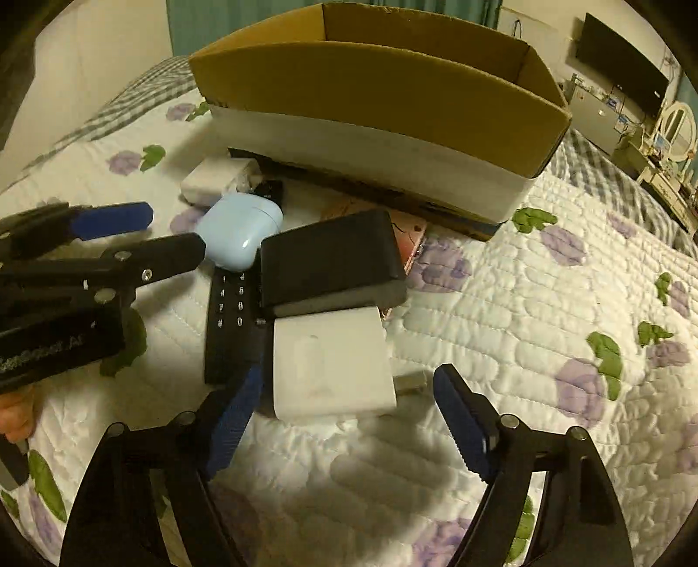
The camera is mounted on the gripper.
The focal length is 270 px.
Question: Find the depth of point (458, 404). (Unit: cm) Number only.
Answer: 8.3

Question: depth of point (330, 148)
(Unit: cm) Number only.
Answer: 14.0

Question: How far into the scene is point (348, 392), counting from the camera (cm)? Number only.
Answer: 10.6

